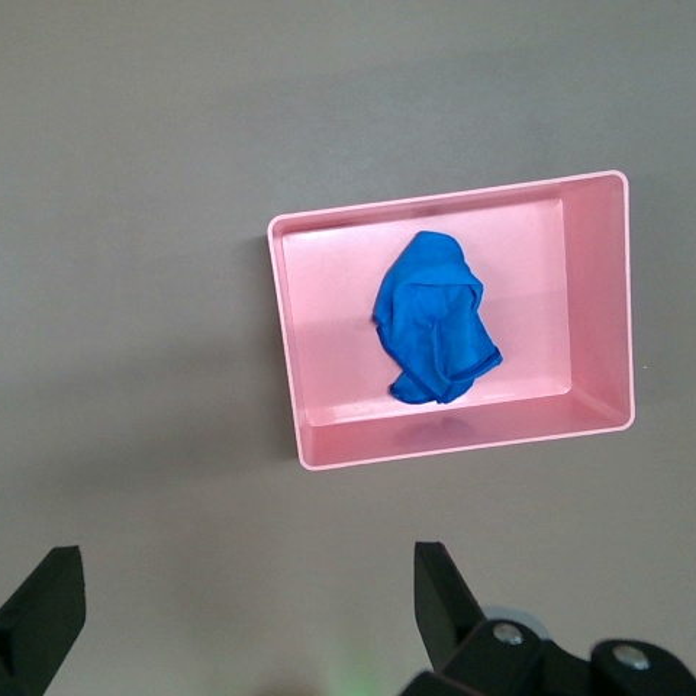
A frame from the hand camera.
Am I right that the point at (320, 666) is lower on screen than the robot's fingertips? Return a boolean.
true
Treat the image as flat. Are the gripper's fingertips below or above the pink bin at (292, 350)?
below
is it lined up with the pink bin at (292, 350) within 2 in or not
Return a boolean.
true
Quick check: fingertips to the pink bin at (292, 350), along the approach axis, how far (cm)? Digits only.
40.4
